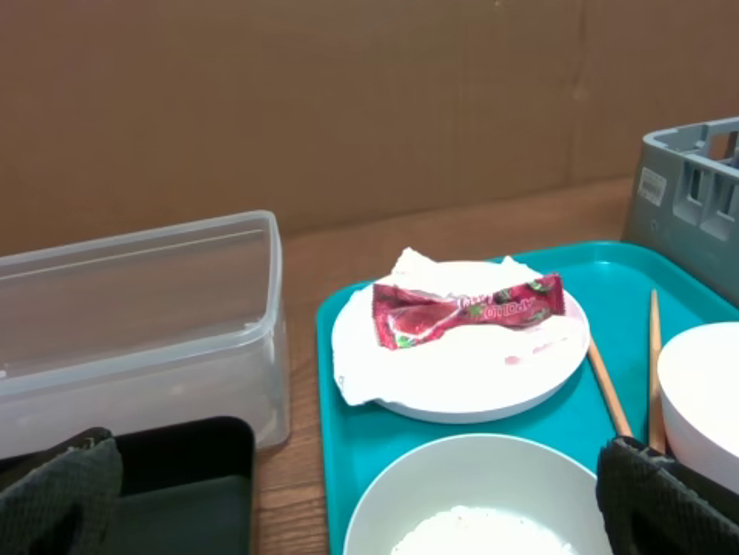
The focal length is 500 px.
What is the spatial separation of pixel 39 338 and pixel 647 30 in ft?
2.288

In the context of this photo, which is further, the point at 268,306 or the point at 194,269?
the point at 194,269

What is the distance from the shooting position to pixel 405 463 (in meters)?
0.241

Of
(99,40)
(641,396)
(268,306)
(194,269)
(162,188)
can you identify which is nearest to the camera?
(268,306)

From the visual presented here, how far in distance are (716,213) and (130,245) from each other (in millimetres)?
470

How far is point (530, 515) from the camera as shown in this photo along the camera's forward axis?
0.809ft

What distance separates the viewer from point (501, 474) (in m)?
0.247

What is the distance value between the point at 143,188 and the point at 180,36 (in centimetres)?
17.7

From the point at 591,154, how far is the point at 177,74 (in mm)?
494

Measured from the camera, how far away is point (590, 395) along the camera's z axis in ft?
1.070

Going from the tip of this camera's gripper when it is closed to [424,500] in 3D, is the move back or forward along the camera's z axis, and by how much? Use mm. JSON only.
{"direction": "forward", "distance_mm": 154}

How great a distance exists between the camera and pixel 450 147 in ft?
1.961

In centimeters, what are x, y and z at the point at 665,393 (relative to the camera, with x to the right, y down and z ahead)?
(15.2, 6.0, 25.7)

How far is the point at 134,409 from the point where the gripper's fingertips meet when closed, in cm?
22.8

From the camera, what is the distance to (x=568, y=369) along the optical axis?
1.070ft

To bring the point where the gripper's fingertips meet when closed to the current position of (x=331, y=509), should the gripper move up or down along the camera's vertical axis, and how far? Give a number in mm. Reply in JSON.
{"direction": "down", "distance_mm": 89}

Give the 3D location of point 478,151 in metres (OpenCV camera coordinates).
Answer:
(0.130, -0.151, 0.604)

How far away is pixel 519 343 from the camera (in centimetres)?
34.8

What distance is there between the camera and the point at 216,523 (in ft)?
0.912

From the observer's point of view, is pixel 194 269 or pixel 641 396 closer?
pixel 641 396

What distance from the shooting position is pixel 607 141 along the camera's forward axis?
2.024 feet

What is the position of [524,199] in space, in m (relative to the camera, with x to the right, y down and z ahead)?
(0.192, -0.097, 0.625)

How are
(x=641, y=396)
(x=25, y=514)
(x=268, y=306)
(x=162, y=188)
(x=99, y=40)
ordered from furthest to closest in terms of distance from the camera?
(x=162, y=188) > (x=99, y=40) > (x=641, y=396) > (x=268, y=306) > (x=25, y=514)

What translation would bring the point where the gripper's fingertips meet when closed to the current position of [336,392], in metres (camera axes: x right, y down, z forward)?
(-0.021, 0.047, 0.257)

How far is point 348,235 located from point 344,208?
0.135 ft

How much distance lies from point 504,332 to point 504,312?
1.4 centimetres

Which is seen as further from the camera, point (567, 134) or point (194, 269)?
point (567, 134)
